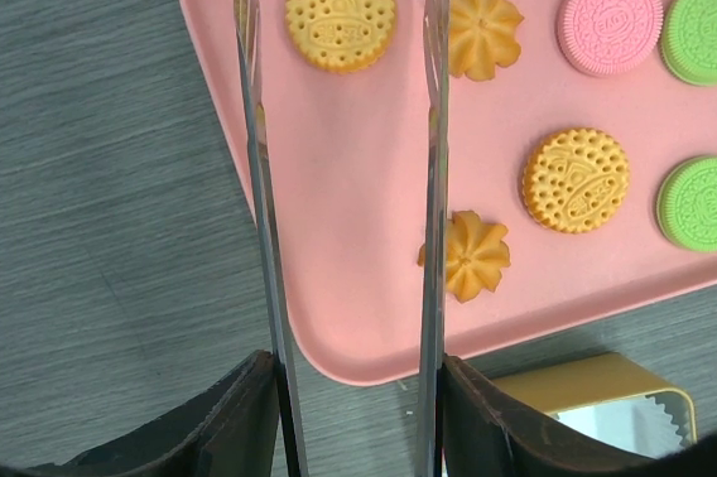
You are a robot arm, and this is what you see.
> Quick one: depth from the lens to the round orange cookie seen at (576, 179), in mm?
225 mm.
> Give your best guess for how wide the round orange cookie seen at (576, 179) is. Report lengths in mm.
48 mm.
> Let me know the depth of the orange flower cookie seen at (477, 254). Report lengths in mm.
229 mm.
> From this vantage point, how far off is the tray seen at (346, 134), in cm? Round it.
23 cm.
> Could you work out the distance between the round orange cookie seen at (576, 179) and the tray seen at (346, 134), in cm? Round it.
11 cm.
